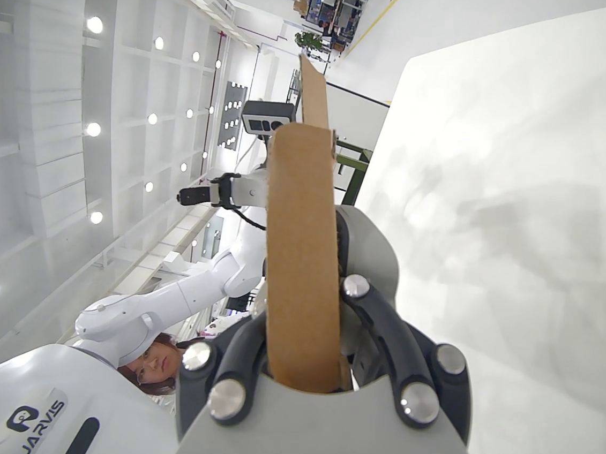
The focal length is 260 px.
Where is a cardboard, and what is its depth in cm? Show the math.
Pixel: (302, 304)
Edges: (267, 227), (335, 223)
Apparent size = sqrt((335 - 267)**2 + (227 - 223)**2) = 68 px
Real size ~ 2.0 cm
Depth = focal length * real size / apparent size = 260 * 2.0 / 68 = 7.6 cm
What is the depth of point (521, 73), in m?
0.257
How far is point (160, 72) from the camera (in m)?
4.749
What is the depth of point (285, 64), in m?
5.795
